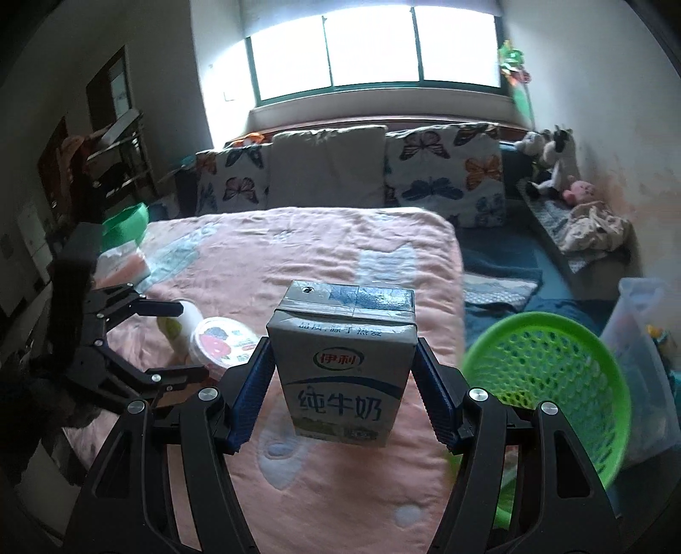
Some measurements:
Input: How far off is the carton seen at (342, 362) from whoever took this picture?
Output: 11.0 centimeters
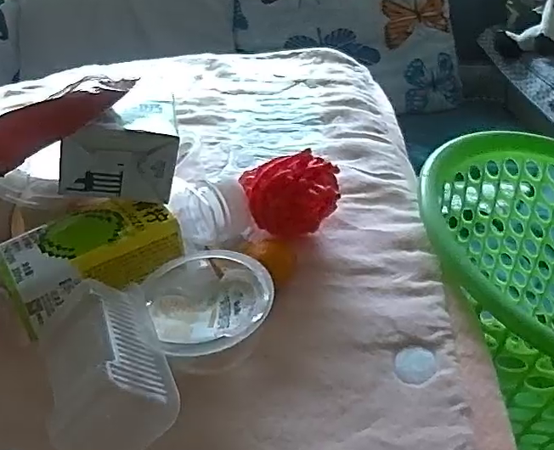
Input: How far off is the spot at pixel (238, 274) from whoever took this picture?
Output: 26.0 centimeters
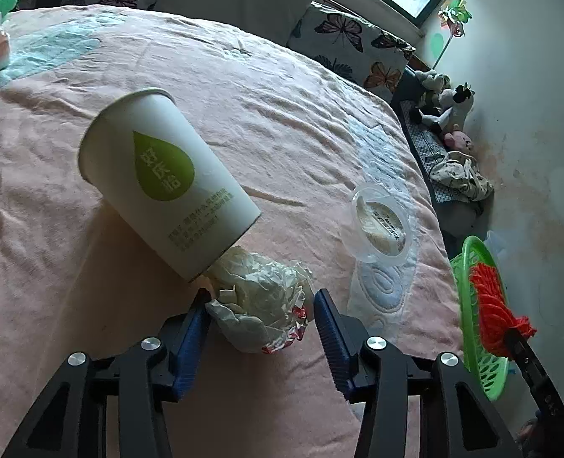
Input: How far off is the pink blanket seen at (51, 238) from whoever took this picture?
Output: 10.6 centimeters
